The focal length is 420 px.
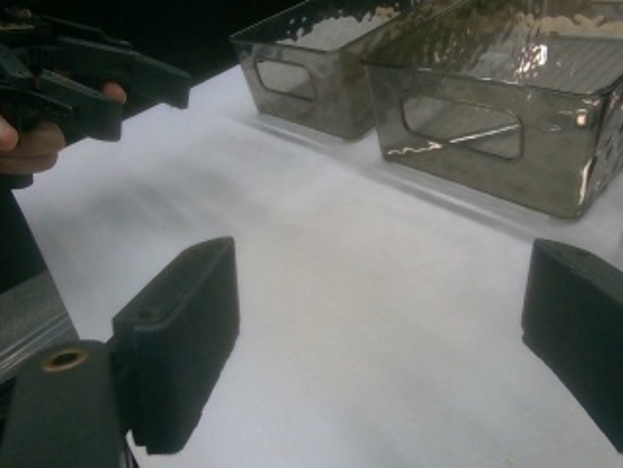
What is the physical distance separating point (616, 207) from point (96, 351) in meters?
0.262

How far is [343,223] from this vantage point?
281 mm

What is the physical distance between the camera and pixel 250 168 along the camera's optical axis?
36.5 cm

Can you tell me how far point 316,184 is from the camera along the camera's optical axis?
323 mm

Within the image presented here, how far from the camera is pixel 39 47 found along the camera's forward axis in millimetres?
271

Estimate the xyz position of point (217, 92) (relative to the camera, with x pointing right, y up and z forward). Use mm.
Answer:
(-113, 171, 520)

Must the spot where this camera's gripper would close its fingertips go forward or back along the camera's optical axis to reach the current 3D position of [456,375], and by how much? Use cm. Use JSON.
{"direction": "forward", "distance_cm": 7.2}

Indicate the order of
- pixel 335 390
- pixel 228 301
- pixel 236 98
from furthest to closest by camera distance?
1. pixel 236 98
2. pixel 335 390
3. pixel 228 301

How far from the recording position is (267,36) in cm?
42.9

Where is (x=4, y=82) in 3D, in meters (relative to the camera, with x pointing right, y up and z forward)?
(-0.154, 0.076, 0.224)

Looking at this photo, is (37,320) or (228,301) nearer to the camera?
(228,301)

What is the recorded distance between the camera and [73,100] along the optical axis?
0.733 feet

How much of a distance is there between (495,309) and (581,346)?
0.438 ft

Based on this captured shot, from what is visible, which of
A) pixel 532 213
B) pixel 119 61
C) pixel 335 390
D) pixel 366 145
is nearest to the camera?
pixel 335 390

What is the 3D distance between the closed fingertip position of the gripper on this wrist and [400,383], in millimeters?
100

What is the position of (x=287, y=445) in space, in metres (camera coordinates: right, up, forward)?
(-0.010, -0.090, 0.182)

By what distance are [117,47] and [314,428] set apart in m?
0.275

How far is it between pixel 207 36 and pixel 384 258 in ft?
3.612

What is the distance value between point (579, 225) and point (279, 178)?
0.214m

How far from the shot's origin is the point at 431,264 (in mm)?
234

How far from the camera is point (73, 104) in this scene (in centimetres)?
22.4

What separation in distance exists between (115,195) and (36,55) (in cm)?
14.0

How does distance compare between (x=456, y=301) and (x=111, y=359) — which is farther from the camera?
(x=456, y=301)

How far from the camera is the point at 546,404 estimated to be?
0.163 meters

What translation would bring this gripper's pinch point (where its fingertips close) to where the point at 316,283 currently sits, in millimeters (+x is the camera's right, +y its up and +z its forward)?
(-14, -22, 135)

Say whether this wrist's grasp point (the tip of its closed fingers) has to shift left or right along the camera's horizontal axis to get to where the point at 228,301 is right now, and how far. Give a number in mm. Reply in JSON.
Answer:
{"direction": "left", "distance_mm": 35}
